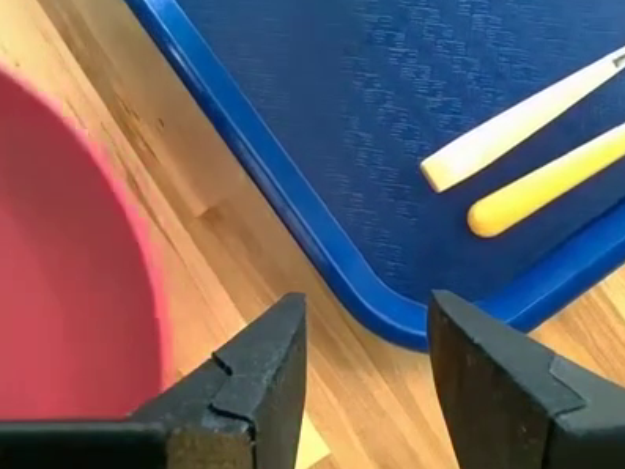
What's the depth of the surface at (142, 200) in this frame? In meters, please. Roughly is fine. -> 0.29 m.
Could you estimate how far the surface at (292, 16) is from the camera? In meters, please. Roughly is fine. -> 0.29 m.
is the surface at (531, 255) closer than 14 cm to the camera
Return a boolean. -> False
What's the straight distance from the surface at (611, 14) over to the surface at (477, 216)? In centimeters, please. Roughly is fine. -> 13 cm.
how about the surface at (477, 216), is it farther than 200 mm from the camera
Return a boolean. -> True
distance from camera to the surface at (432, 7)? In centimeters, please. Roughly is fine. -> 28 cm.
